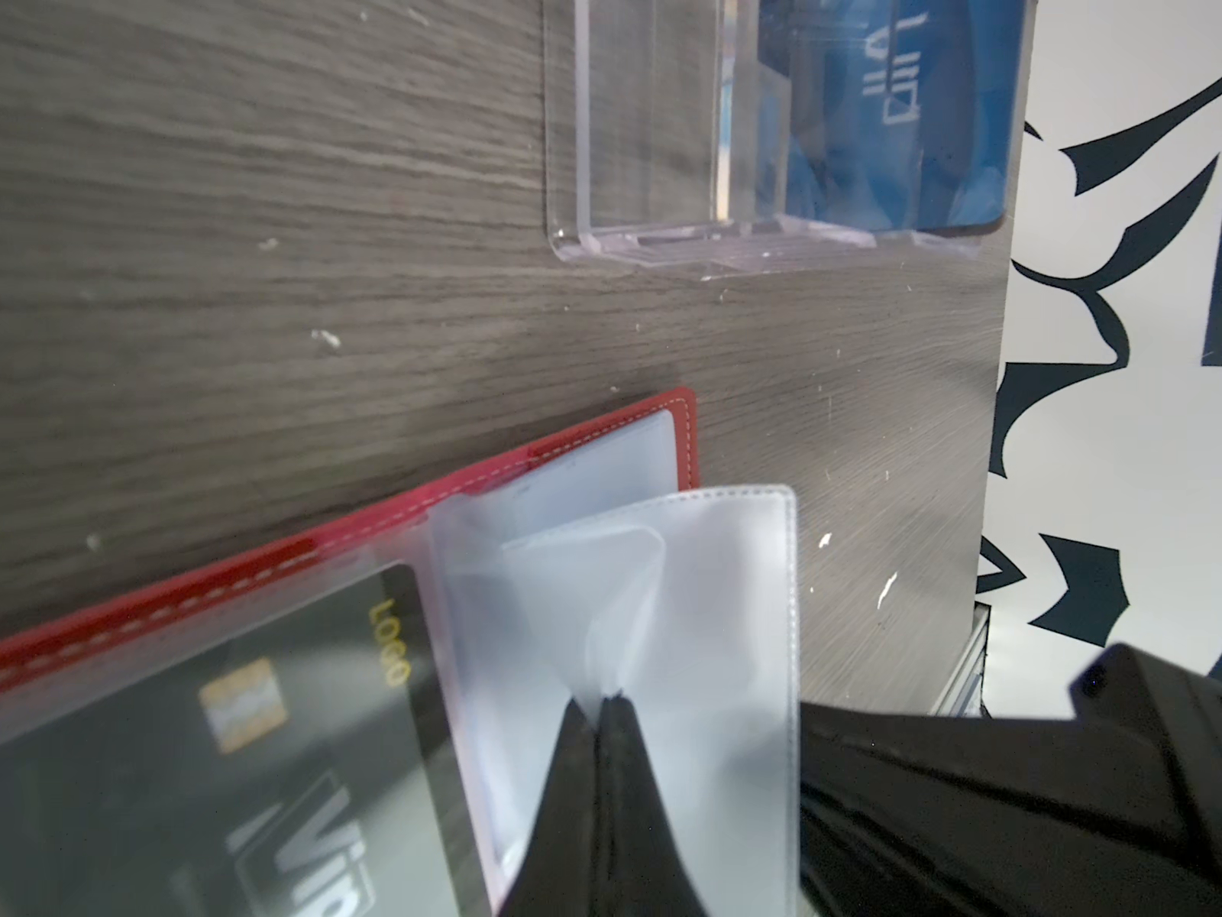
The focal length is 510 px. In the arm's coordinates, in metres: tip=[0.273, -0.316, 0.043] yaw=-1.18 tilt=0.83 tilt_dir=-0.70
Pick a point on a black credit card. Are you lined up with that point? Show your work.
Black credit card: at (252, 785)
Going straight down, the gripper lands at: (539, 705)
Offset right in the image ≈ -0.047 m
Offset up in the image ≈ 0.002 m
Image right, in the arm's axes = (cos(yaw), sin(yaw)) = (cos(-1.18), sin(-1.18)) = (0.381, -0.925)
Image up, in the arm's axes = (-sin(yaw), cos(yaw)) = (0.925, 0.381)
Move = offset right · image right + offset up · image up = -0.047 · (0.381, -0.925) + 0.002 · (0.925, 0.381) = (-0.016, 0.044) m
Target = tip + move = (0.273, -0.316) + (-0.016, 0.044) = (0.257, -0.272) m
Distance to move = √((-0.016)² + 0.044²) = 0.047 m
Lined up (within 0.02 m)? 0.047 ≥ 0.02, so no
